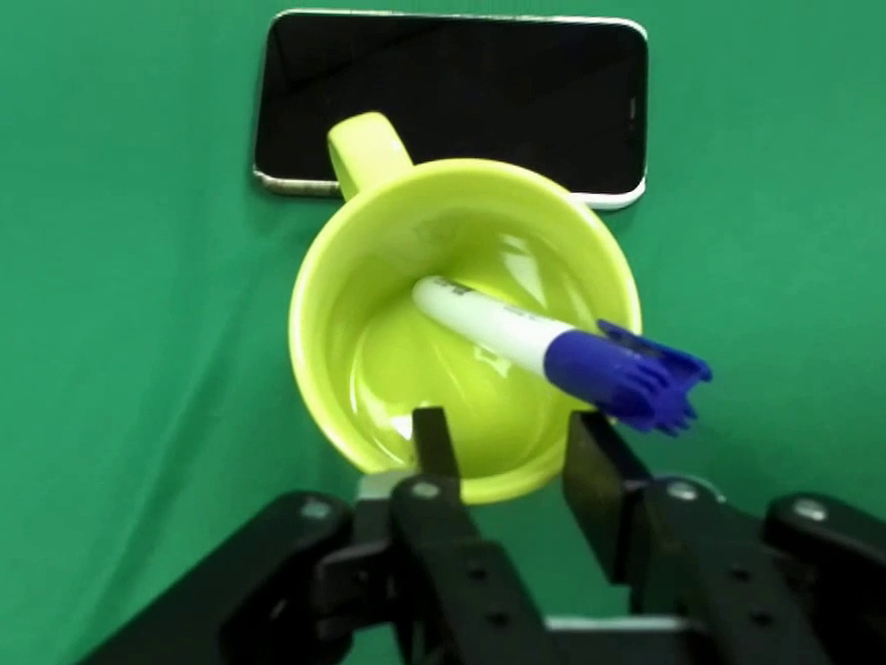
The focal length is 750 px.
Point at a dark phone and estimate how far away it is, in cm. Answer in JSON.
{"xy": [515, 90], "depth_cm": 28.4}
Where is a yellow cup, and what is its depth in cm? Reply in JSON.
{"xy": [470, 221], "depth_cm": 19.7}
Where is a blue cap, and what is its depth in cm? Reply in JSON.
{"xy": [592, 374], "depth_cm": 14.8}
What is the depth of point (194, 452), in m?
0.274
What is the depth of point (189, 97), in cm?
29.9
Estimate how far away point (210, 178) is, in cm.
29.2
